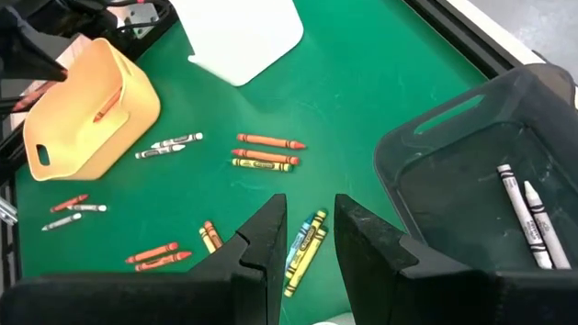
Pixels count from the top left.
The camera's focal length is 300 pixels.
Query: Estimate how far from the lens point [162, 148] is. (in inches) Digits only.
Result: 17.0
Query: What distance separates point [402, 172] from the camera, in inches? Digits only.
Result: 11.6
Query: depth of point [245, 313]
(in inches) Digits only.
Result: 1.5
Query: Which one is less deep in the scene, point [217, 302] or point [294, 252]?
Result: point [217, 302]
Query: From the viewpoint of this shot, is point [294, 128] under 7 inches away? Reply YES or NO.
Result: NO.
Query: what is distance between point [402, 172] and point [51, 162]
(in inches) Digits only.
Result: 19.7
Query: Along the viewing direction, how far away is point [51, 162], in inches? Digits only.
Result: 17.7
